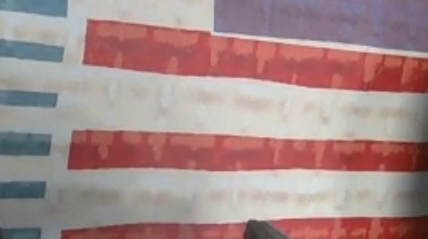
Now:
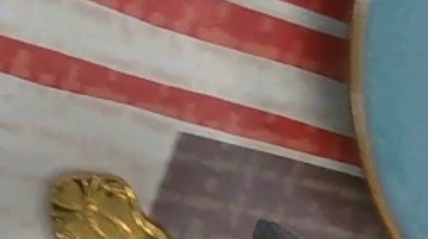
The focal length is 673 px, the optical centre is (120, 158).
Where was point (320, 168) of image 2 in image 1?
out of view
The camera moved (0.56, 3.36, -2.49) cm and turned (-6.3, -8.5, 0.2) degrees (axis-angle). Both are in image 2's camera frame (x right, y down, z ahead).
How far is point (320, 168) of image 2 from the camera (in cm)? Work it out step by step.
Match in image 1: out of view, so can't triangulate
Depth ≈ 20.9 cm
